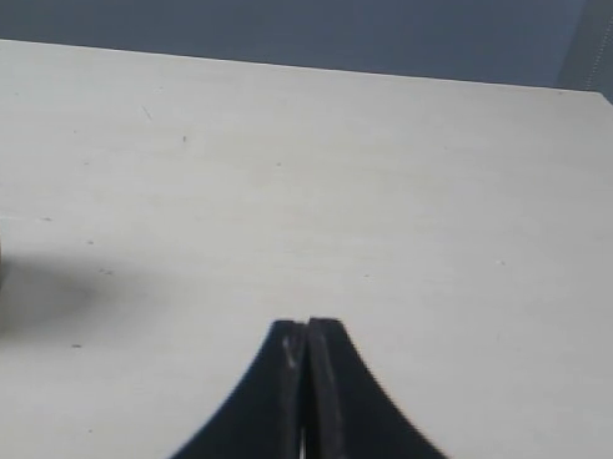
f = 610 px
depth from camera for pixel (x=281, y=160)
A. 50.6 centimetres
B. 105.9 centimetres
A. 50.6 centimetres
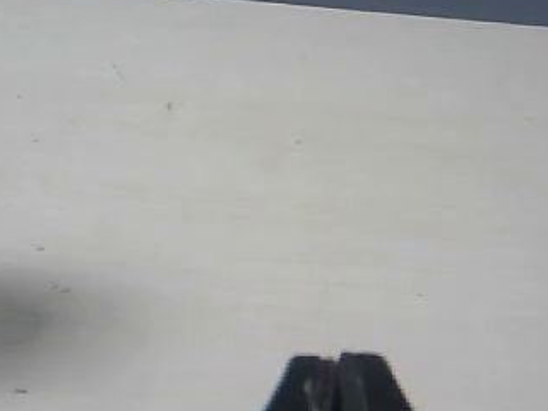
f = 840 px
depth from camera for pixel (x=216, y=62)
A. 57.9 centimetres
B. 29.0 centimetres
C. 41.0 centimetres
A. 57.9 centimetres
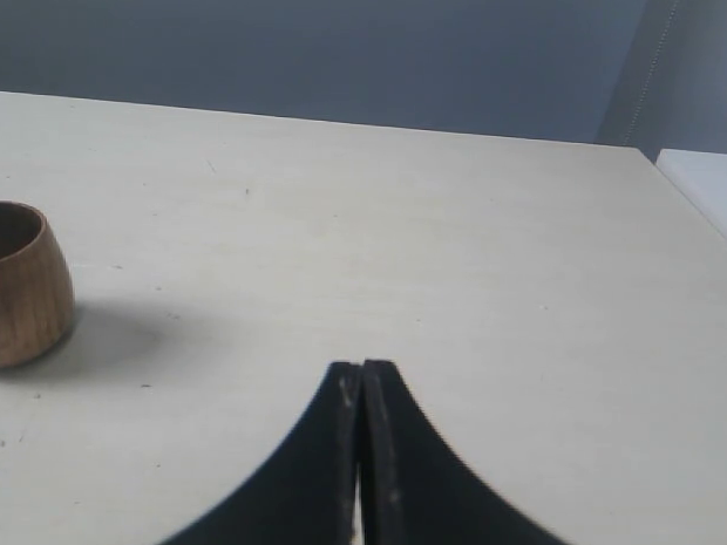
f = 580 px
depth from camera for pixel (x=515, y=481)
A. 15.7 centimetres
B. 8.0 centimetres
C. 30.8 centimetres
C. 30.8 centimetres
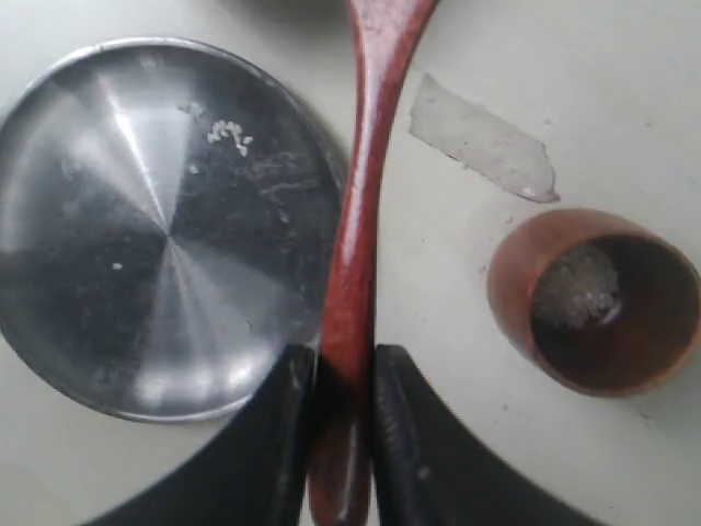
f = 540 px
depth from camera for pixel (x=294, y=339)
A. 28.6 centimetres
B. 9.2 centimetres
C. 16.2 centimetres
A. 28.6 centimetres
